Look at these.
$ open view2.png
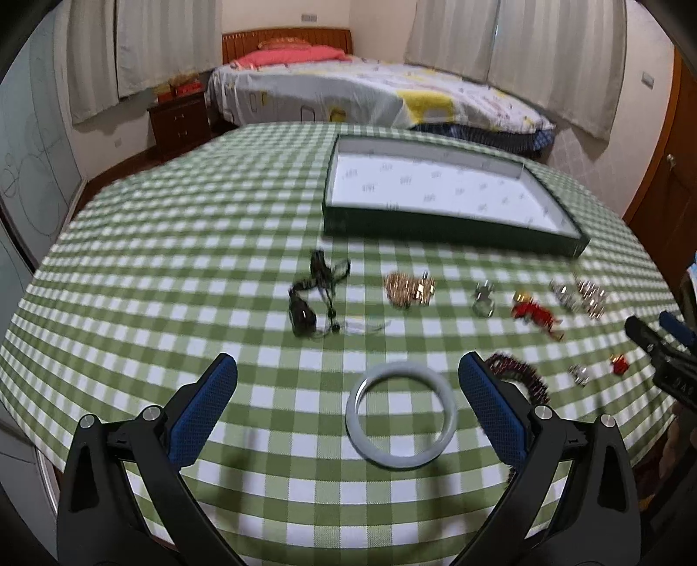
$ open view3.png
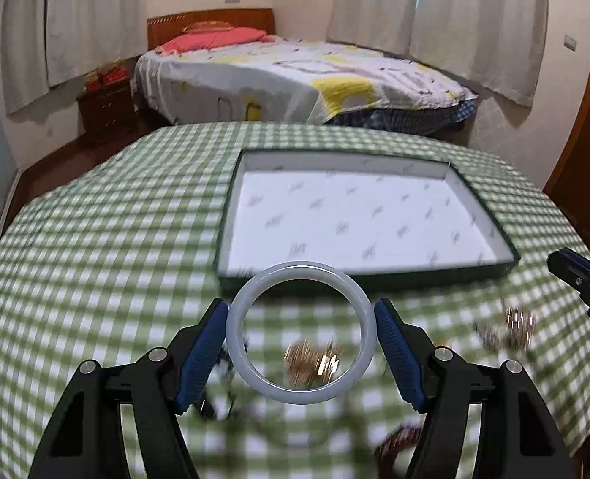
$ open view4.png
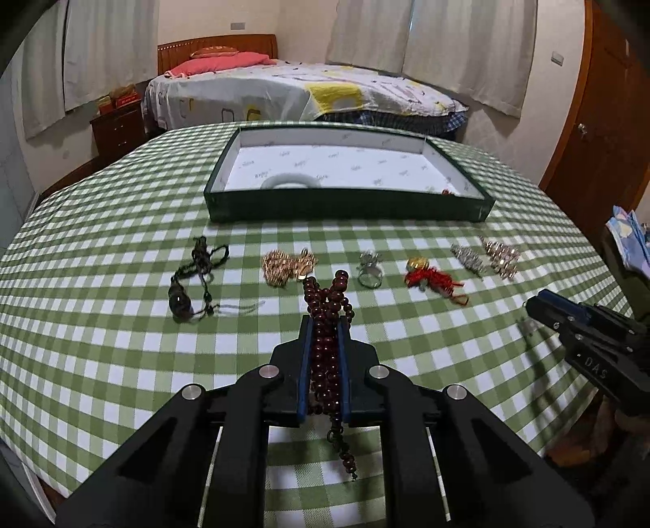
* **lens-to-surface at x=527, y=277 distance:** 22 cm
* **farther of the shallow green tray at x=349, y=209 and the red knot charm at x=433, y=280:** the shallow green tray
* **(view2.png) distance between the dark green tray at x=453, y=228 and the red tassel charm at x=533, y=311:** 11 cm
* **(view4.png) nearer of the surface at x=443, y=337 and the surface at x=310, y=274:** the surface at x=443, y=337
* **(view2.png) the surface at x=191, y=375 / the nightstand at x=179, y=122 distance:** 213 cm
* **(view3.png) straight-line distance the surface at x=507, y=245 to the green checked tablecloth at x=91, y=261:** 49 cm
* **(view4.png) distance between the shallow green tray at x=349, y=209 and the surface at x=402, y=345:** 14 cm
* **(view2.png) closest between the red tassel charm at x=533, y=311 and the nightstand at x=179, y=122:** the red tassel charm
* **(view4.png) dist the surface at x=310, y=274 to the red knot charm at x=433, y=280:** 10 cm
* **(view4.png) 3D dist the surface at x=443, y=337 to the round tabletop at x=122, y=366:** 23 cm
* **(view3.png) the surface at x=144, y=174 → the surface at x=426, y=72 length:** 152 cm
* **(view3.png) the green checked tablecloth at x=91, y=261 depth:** 23 cm
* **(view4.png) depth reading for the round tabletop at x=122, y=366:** 12 cm
